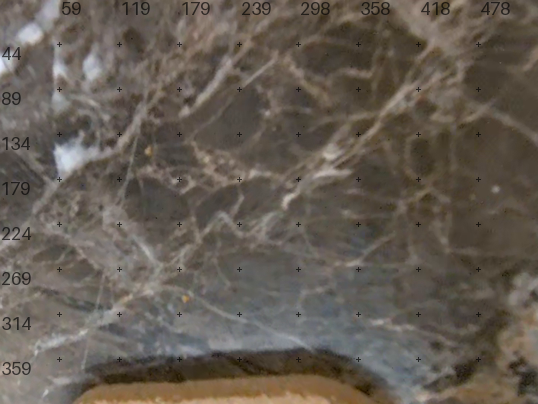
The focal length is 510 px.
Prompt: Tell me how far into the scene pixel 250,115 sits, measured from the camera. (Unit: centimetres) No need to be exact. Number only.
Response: 10

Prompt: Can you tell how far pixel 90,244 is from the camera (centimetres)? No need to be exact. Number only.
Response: 11

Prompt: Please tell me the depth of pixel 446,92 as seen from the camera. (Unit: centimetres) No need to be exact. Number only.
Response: 9

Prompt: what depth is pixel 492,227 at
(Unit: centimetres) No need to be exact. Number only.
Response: 10

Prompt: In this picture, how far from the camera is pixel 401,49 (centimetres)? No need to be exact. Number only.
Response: 9

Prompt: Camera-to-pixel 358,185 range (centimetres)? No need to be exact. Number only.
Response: 10

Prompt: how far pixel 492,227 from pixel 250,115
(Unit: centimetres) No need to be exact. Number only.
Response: 5

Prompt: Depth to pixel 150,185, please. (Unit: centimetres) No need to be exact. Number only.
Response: 11

